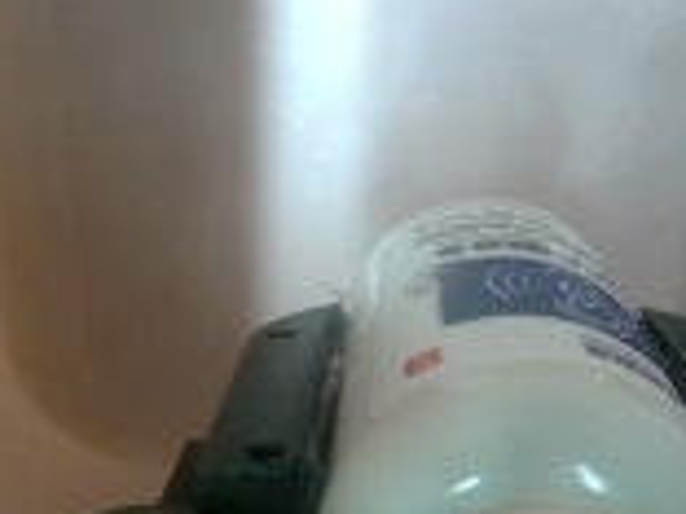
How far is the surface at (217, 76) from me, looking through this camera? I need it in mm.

116 mm.

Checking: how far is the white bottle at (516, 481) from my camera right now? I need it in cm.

6.8 cm.

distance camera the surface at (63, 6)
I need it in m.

0.114 m.

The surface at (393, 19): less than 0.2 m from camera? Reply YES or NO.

YES.

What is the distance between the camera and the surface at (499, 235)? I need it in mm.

109 mm.

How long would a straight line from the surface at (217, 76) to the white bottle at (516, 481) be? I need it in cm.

6.7 cm.

